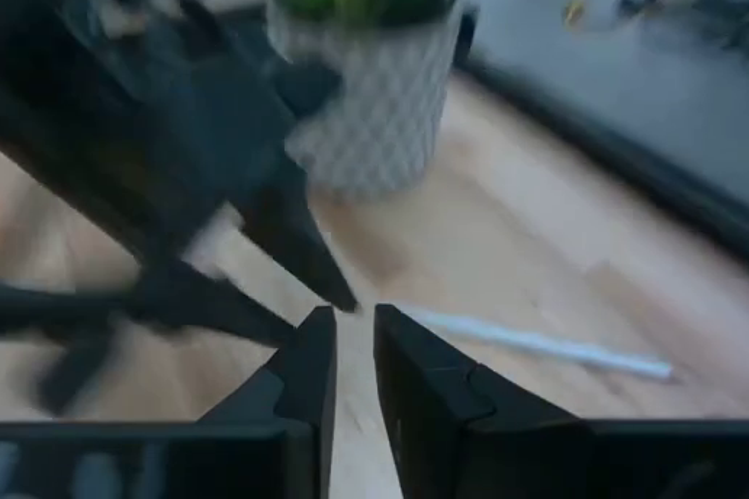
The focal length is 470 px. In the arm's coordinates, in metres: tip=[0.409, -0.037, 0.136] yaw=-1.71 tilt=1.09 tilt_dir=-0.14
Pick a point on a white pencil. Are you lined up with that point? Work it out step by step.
White pencil: pixel (540, 343)
Spot straight below the gripper: (332, 495)
Offset right in the picture ≈ 0.125 m
Offset up in the picture ≈ 0.080 m
Picture right, in the arm's axes = (cos(yaw), sin(yaw)) = (cos(-1.71), sin(-1.71)) = (-0.139, -0.990)
Picture up, in the arm's axes = (-sin(yaw), cos(yaw)) = (0.990, -0.139)
Move = offset right · picture right + offset up · picture up = 0.125 · (-0.139, -0.990) + 0.080 · (0.990, -0.139) = (0.062, -0.135) m
New position = tip + move = (0.409, -0.037) + (0.062, -0.135) = (0.471, -0.172) m
Length of the move = √(0.062² + (-0.135)²) = 0.149 m
Lined up (within 0.02 m)? 0.149 ≥ 0.02, so no
